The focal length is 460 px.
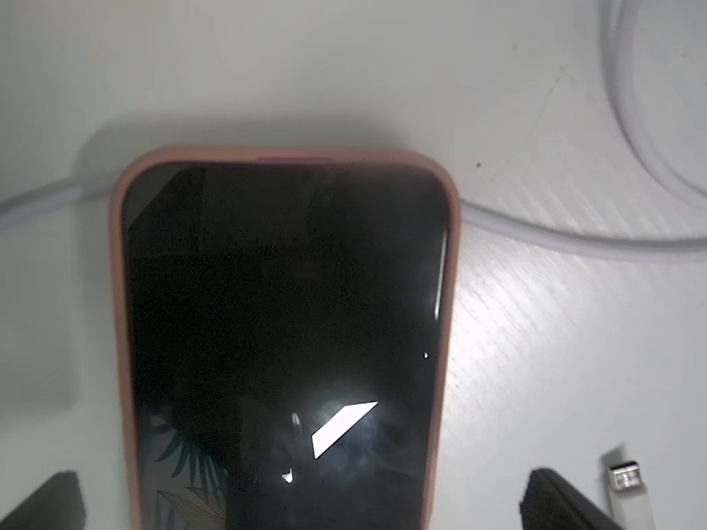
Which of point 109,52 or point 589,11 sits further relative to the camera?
point 589,11

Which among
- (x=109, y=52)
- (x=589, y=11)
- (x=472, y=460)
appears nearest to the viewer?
(x=109, y=52)

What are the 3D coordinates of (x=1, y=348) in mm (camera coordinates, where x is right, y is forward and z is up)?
(-82, 99, -18)

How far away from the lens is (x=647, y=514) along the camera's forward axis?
153 millimetres

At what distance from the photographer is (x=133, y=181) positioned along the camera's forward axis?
84 mm

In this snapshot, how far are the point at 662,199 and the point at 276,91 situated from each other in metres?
0.101

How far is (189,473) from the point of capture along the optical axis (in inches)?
4.12

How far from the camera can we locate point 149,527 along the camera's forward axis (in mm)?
107

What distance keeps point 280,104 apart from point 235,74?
0.038ft

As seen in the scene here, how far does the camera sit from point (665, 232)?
0.422 feet

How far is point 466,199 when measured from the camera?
11.6cm

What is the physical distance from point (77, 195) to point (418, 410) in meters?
0.091

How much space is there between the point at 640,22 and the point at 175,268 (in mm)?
120

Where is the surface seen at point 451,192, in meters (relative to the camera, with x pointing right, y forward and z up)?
(0.020, 0.100, 0.015)

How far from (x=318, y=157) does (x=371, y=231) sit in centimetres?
1.9

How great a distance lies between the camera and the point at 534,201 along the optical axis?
11.9cm

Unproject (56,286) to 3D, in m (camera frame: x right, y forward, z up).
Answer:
(-0.069, 0.099, -0.005)

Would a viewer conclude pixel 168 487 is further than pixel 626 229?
No

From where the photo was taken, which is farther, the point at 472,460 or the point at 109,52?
the point at 472,460

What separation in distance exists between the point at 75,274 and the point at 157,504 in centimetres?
5.3

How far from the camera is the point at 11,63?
3.34 inches

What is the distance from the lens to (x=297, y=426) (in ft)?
0.353

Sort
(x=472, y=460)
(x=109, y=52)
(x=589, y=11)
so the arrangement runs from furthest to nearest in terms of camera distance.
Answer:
(x=472, y=460) > (x=589, y=11) > (x=109, y=52)
